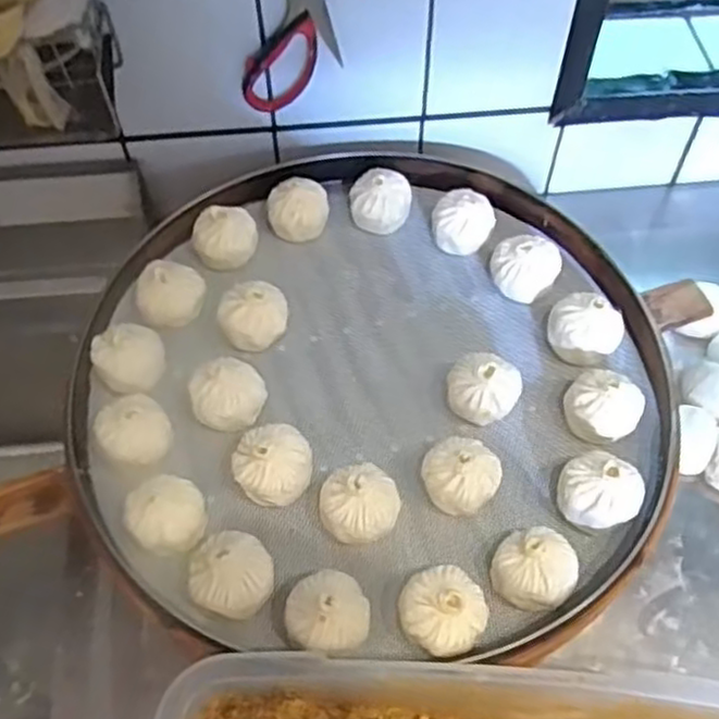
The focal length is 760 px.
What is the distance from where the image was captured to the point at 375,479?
570mm

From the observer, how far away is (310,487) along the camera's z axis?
0.606 m

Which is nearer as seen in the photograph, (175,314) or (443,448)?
(443,448)

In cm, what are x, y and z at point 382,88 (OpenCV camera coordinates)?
(2.3, -26.1, 75.7)

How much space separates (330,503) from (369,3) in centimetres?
43.0

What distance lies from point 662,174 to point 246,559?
65.6 cm

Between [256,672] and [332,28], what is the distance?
53.3cm

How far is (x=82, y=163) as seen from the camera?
2.581ft

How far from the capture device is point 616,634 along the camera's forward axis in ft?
1.997

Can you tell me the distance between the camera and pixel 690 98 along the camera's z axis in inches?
31.37

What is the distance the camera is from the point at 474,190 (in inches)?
28.70

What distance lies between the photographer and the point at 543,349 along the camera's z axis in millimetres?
683

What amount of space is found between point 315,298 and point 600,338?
0.261 metres

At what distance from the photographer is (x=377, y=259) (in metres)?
0.747

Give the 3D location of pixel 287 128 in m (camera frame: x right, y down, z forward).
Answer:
(-0.072, -0.231, 0.787)

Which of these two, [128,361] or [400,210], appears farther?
[400,210]

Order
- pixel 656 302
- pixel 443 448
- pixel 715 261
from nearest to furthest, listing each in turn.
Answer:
pixel 443 448 < pixel 656 302 < pixel 715 261

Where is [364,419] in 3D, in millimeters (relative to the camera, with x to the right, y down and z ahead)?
(5, 52, 653)

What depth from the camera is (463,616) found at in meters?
0.509

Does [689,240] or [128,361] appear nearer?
[128,361]

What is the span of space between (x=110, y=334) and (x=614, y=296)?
0.441m

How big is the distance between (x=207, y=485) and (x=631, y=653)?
1.226 ft

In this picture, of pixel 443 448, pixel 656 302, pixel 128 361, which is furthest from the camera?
pixel 656 302
